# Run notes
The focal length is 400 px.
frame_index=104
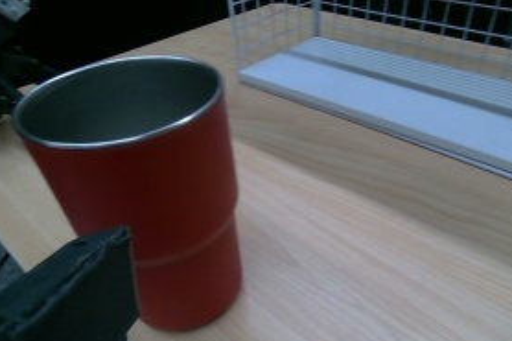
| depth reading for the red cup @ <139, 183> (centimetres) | 15.3 |
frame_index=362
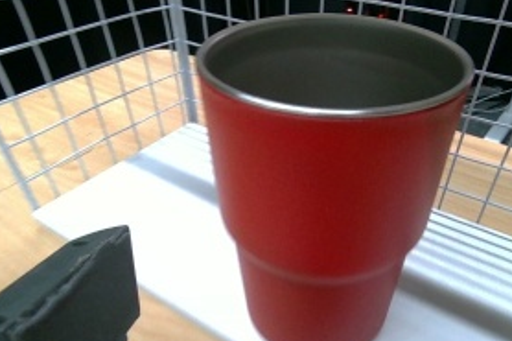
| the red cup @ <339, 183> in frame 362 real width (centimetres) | 7.6 |
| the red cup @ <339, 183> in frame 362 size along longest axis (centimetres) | 14.1 |
